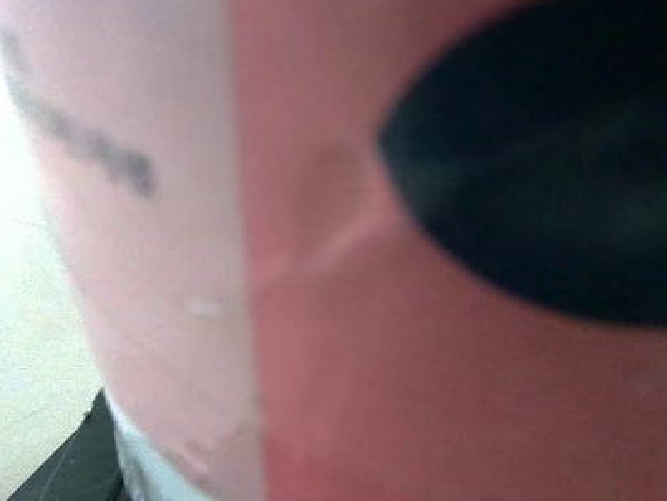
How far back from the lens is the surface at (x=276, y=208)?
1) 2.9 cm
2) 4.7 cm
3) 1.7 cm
2
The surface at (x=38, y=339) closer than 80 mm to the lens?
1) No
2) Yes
1
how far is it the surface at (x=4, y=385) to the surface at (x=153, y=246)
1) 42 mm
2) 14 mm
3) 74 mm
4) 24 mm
3
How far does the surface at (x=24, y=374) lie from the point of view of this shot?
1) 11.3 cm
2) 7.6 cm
1
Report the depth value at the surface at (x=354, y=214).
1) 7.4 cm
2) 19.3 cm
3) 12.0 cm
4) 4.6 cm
4
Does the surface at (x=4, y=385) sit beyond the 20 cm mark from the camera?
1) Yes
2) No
2
